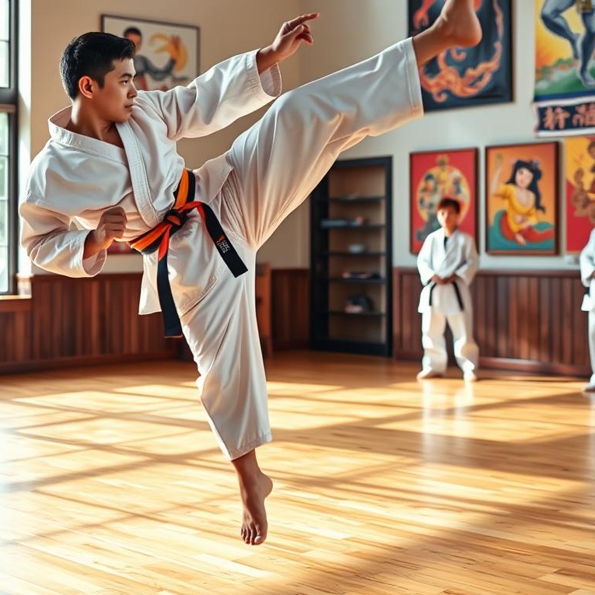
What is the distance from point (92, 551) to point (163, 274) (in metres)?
0.92

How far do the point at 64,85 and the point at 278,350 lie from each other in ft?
21.3

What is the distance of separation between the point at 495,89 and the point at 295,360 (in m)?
2.67

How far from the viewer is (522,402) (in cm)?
614

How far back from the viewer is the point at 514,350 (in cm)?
782

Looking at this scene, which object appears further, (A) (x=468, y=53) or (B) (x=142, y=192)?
(A) (x=468, y=53)

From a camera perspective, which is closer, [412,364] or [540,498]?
[540,498]

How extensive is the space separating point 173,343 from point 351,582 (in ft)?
19.5

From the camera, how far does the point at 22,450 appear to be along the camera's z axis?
15.2 ft

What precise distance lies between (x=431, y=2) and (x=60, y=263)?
249 inches

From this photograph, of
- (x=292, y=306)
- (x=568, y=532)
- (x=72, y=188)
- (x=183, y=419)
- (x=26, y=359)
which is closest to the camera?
(x=72, y=188)

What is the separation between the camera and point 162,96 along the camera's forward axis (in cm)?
284

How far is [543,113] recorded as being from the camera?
24.7 ft

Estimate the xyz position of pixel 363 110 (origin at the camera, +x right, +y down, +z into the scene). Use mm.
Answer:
(171, -482, 2644)

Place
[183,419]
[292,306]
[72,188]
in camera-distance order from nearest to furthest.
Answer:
1. [72,188]
2. [183,419]
3. [292,306]

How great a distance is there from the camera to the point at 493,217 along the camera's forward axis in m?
7.87

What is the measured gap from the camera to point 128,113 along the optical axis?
266 cm

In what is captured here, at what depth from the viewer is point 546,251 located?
7574 millimetres

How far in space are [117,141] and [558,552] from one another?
5.67 feet

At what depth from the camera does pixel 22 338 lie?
24.9ft

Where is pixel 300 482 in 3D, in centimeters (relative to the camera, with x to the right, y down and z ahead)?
(1, 71, 399)

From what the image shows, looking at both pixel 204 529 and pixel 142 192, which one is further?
pixel 204 529

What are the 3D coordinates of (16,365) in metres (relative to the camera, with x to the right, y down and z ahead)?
(-2.08, 0.51, 7.55)
